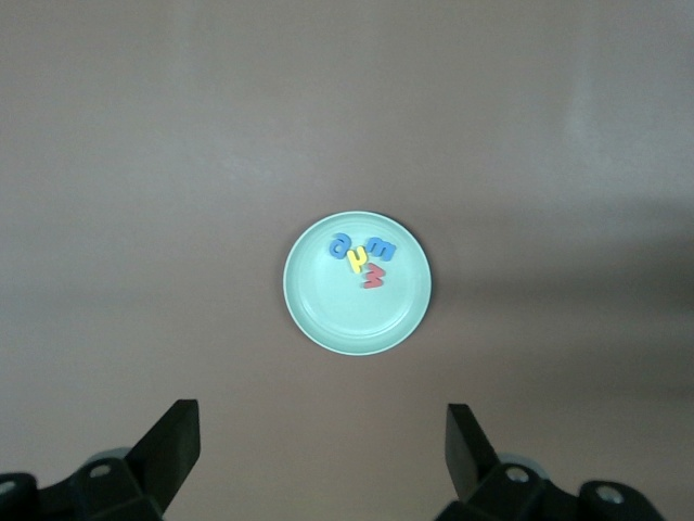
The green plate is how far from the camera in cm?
59.6
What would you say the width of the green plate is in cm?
20.0
